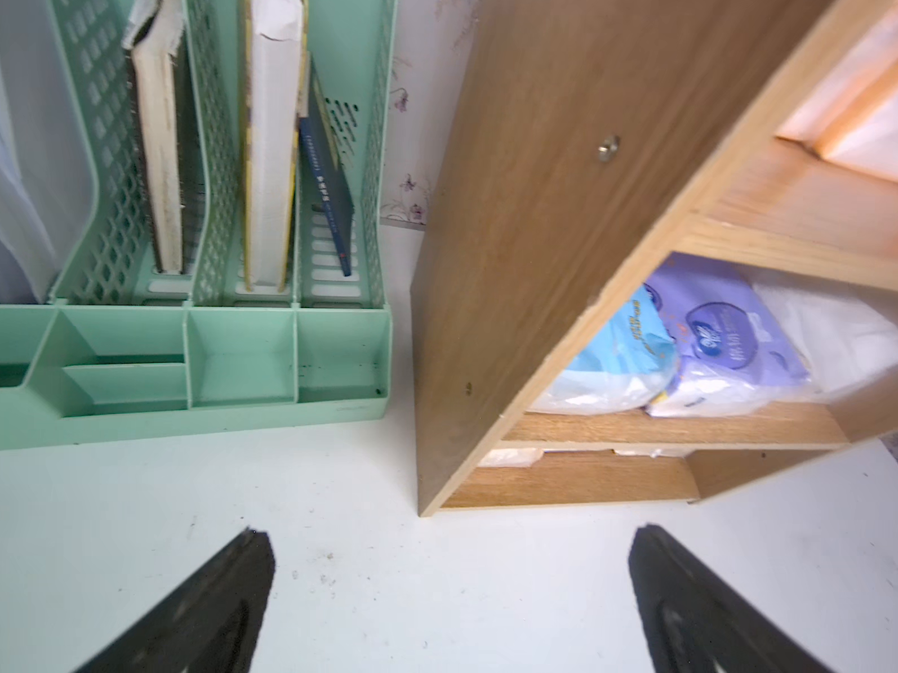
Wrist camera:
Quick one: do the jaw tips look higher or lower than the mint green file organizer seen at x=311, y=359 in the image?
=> Lower.
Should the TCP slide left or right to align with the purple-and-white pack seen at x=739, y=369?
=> Right.
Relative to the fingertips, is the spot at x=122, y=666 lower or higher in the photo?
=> Lower.
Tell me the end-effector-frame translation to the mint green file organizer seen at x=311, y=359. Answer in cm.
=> Left 14.6 centimetres, then down 11.2 centimetres, then forward 27.2 centimetres.
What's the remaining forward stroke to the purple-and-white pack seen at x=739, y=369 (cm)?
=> Approx. 14.0 centimetres.
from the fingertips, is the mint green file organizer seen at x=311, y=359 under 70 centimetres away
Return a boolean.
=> True
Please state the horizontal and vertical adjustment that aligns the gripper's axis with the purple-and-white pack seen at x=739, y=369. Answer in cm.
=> Right 18.0 centimetres, then down 4.0 centimetres.
